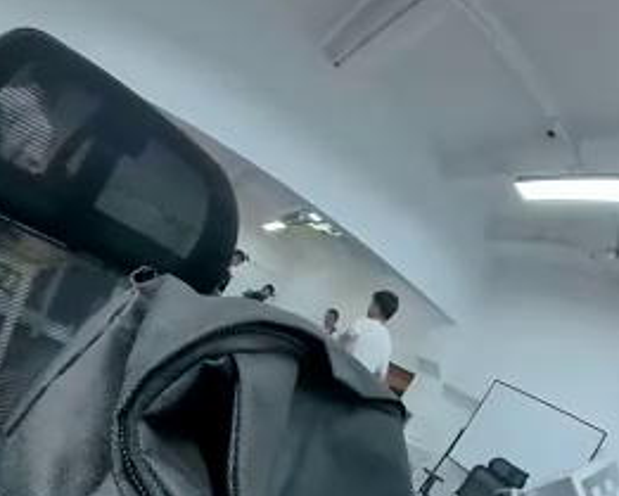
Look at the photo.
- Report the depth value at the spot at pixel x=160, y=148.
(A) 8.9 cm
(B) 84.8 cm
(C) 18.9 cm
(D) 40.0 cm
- (D) 40.0 cm
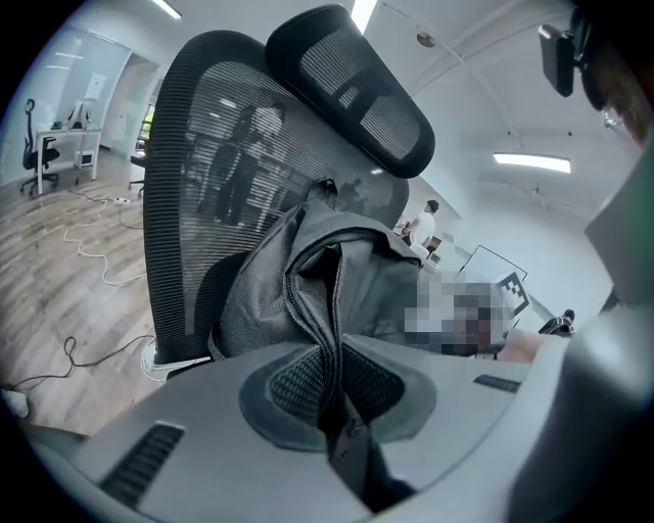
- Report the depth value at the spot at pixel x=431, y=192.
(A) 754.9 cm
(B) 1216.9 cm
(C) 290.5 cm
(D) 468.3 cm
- (C) 290.5 cm
